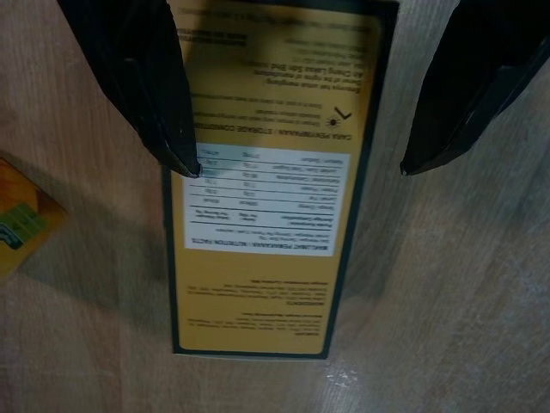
Looking at this photo, what's the depth of the carton at (271, 185)? Answer: 0.129 m from the camera.
Point (143, 336) further away than point (280, 194)? Reply YES or NO. Answer: YES
What depth would a depth sensor at the camera report for point (478, 335)? Answer: Somewhere near 0.260 m.
How distant is point (326, 166) from point (431, 252)? Answer: approx 0.139 m
